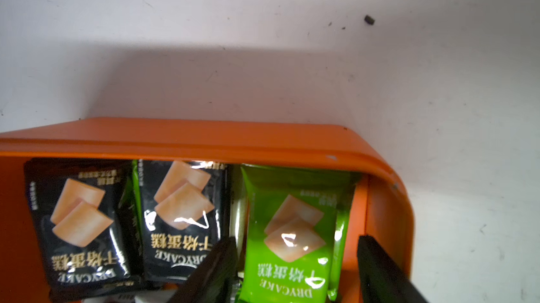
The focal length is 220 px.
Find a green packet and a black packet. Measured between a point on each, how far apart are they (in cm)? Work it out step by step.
Green packet: at (295, 197), depth ~ 10.1 cm
Black packet: at (175, 249), depth ~ 10.8 cm
Offset across the image ~ 6.6 cm
Depth offset = 10.8 - 10.1 = 0.7 cm
Straight-line distance = sqrt(offset across the image**2 + depth offset**2) = sqrt(6.6**2 + 0.7**2) = 6.6 cm
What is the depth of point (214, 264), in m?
0.07
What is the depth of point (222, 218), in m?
0.11
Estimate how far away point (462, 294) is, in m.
0.14
